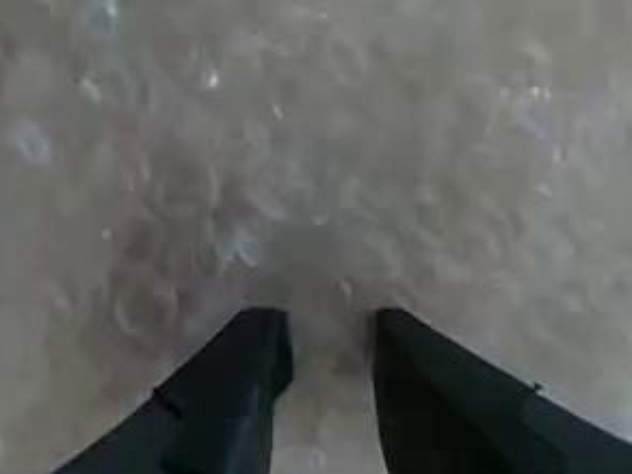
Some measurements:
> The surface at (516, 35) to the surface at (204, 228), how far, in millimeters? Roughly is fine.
About 54 mm apart.
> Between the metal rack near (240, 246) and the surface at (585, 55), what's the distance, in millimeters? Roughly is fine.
This image doesn't seem to have a metal rack in it.
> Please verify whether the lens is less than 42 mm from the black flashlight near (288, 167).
I'd need a view that shows the black flashlight, and this one doesn't.
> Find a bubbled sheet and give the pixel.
(258, 87)
